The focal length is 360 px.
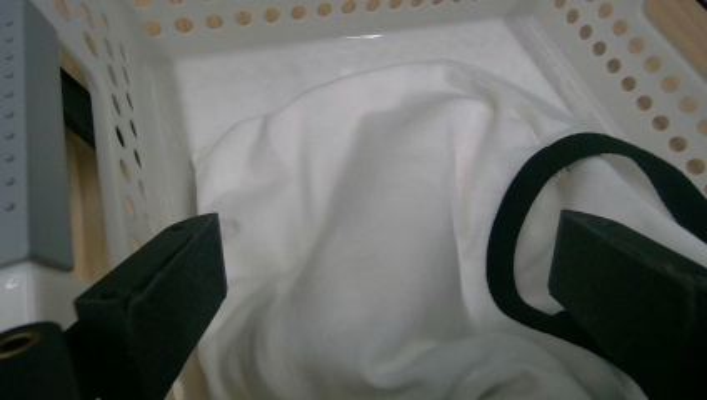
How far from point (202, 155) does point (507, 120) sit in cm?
12.8

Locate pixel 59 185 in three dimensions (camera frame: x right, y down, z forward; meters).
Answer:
(-0.071, -0.003, 0.087)

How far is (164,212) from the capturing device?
6.16 inches

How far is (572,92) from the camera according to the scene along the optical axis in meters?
0.244

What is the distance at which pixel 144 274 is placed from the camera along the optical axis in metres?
0.061

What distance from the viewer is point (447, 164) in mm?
124

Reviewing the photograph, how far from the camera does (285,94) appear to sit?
0.204 meters

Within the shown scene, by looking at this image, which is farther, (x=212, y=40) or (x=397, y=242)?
(x=212, y=40)

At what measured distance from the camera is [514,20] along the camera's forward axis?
0.265 m

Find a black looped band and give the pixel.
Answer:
[512, 214]

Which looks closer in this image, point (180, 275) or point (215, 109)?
point (180, 275)

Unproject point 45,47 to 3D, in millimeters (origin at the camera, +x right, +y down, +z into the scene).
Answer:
(-87, -43, 102)

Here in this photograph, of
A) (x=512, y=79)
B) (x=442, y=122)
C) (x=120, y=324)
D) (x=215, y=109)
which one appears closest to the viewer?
(x=120, y=324)

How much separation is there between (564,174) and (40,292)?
0.482 feet

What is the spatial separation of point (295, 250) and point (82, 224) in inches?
4.03

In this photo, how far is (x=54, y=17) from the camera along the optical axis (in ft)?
0.369

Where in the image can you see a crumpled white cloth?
(359, 242)

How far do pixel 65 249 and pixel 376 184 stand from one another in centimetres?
8.5

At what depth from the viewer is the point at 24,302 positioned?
0.223ft
